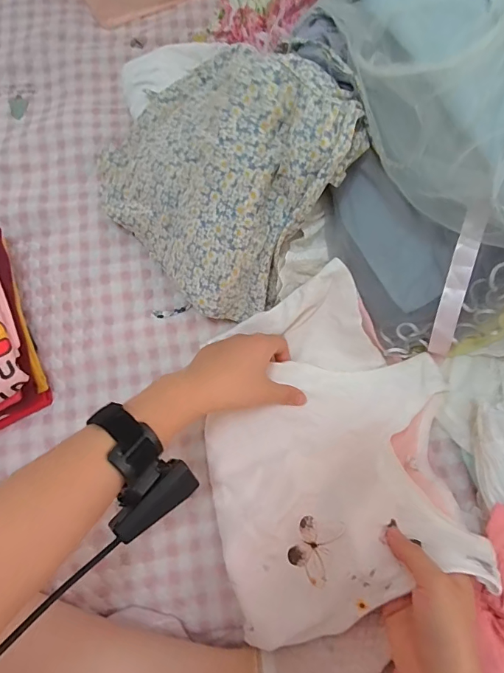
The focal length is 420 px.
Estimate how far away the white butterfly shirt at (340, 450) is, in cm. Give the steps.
Endpoints: (295, 289), (374, 610)
True size ≈ 32.2 cm
Size in pixels = sqrt((374 - 295)^2 + (610 - 289)^2) = 331 px
Distance = focal length * true size / size in pixels = 420 * 32.2 / 331 = 40.9 cm
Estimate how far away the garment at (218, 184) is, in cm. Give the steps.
Endpoints: (318, 64), (160, 266)
True size ≈ 26.6 cm
Size in pixels = sqrt((318 - 160)^2 + (266 - 64)^2) = 256 px
Distance = focal length * true size / size in pixels = 420 * 26.6 / 256 = 43.6 cm
